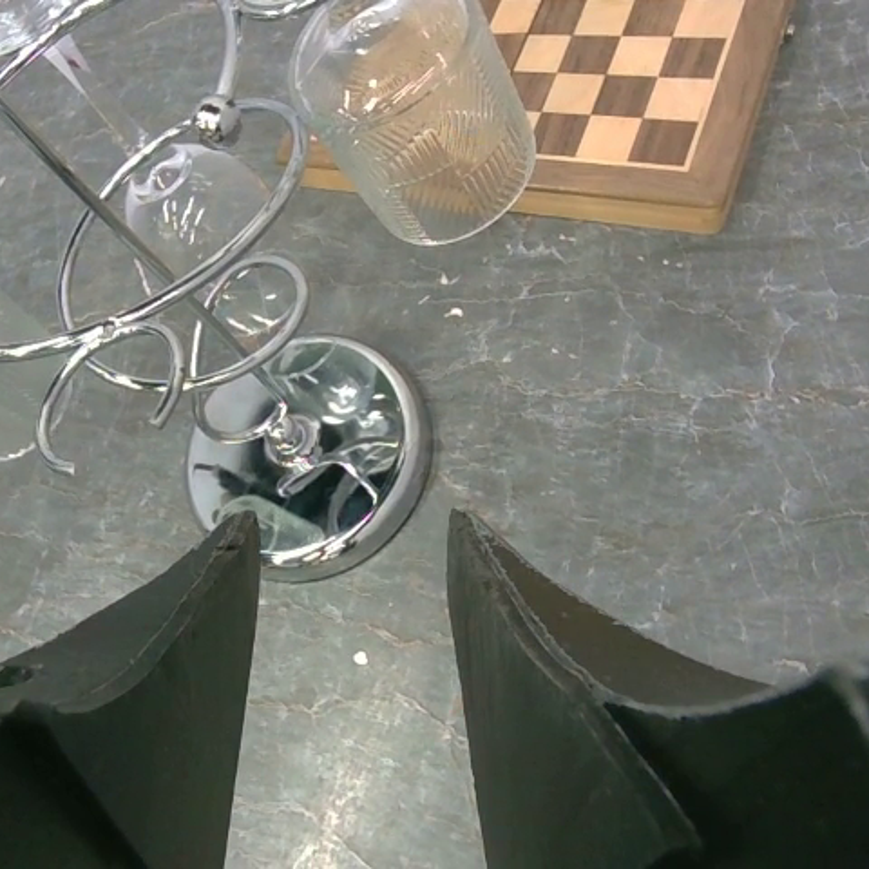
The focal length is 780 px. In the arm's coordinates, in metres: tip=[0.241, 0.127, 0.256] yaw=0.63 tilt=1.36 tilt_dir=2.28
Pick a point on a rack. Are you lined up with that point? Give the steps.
Rack: at (312, 457)
Going straight down, the gripper lands at: (543, 700)
Offset right in the picture ≈ -0.110 m
Offset up in the picture ≈ 0.131 m
Picture right, in the arm's axes = (cos(yaw), sin(yaw)) = (cos(0.63), sin(0.63)) = (0.808, 0.589)
Picture up, in the arm's axes = (-sin(yaw), cos(yaw)) = (-0.589, 0.808)
Move = offset right * picture right + offset up * picture up = -0.110 * (0.808, 0.589) + 0.131 * (-0.589, 0.808) = (-0.166, 0.041) m
Target = tip + move = (0.241, 0.127) + (-0.166, 0.041) = (0.075, 0.168) m
Length of the move = sqrt((-0.166)^2 + 0.041^2) = 0.171 m
Lined up (within 0.02 m)? 0.171 >= 0.02, so no
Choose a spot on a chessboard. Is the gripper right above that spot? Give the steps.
Chessboard: at (641, 73)
Going straight down, the gripper lands at: (543, 700)
Offset right in the picture ≈ 0.097 m
Offset up in the picture ≈ 0.338 m
Picture right, in the arm's axes = (cos(yaw), sin(yaw)) = (cos(0.63), sin(0.63)) = (0.808, 0.589)
Picture up, in the arm's axes = (-sin(yaw), cos(yaw)) = (-0.589, 0.808)
Move = offset right * picture right + offset up * picture up = 0.097 * (0.808, 0.589) + 0.338 * (-0.589, 0.808) = (-0.121, 0.330) m
Target = tip + move = (0.241, 0.127) + (-0.121, 0.330) = (0.120, 0.457) m
Length of the move = sqrt((-0.121)^2 + 0.330^2) = 0.351 m
Lined up (within 0.02 m)? 0.351 >= 0.02, so no
